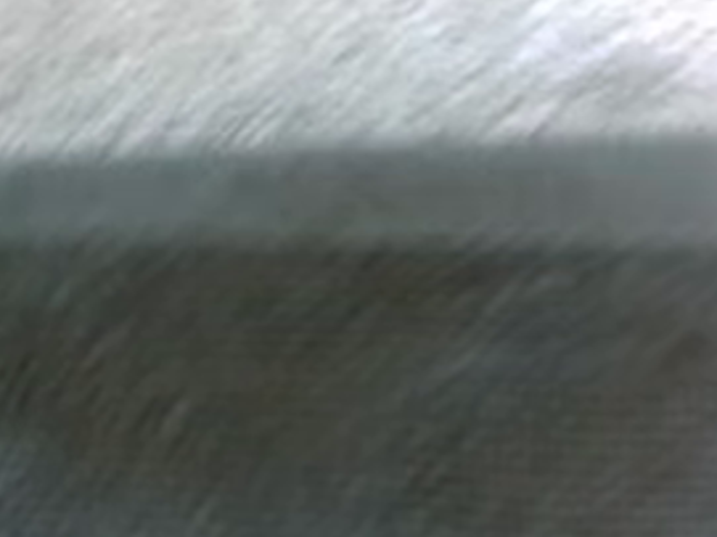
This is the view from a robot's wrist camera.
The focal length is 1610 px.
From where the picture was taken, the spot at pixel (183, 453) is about 212 mm away.
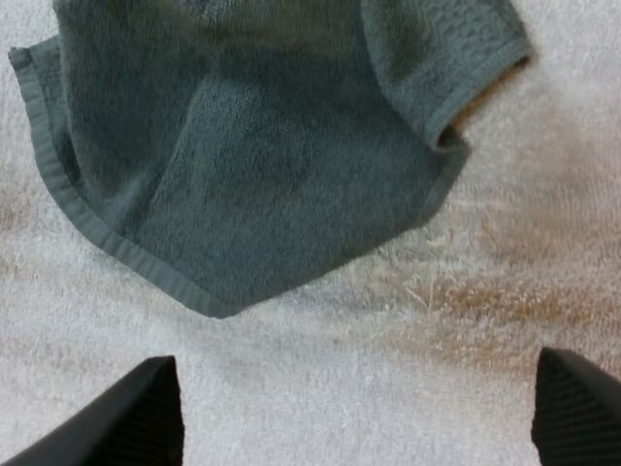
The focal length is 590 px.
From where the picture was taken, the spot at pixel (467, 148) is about 312 mm away.
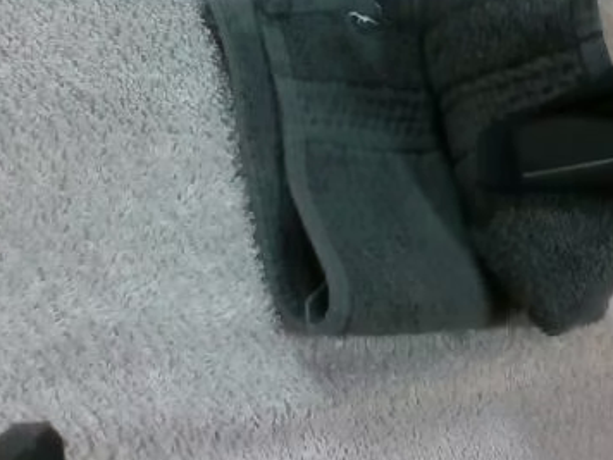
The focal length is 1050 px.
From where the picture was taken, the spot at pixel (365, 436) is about 354 mm away.
